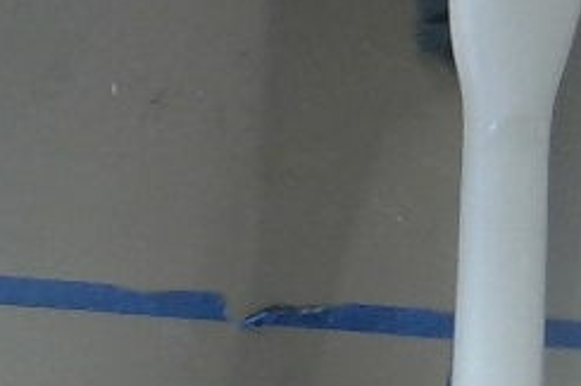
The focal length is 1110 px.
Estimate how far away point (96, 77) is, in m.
0.351
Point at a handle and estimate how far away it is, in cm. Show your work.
Position in the image: (498, 289)
Edge pixels: (455, 337), (540, 340)
Apparent size = √((540 - 455)² + (340 - 337)²) = 85 px
True size ≈ 2.4 cm
Depth = focal length · true size / apparent size = 1110 · 2.4 / 85 = 31.3 cm
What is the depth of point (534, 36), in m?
0.304
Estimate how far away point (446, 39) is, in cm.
35.3
